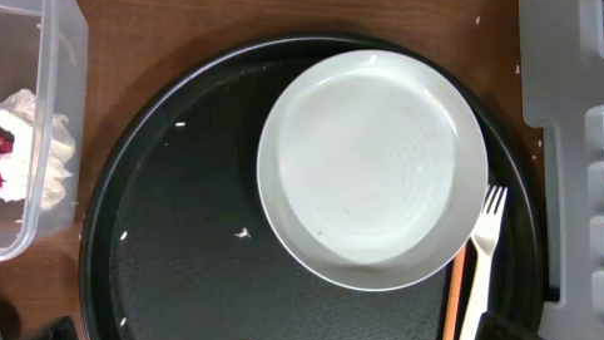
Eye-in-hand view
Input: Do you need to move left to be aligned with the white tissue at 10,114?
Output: Yep
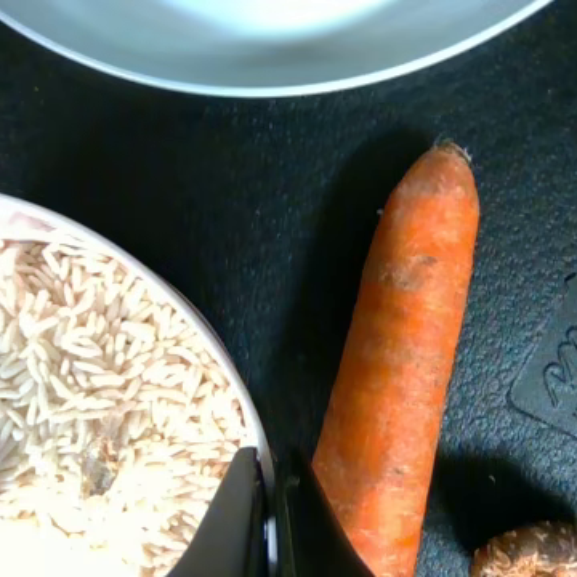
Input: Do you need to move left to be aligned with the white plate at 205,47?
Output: Yep
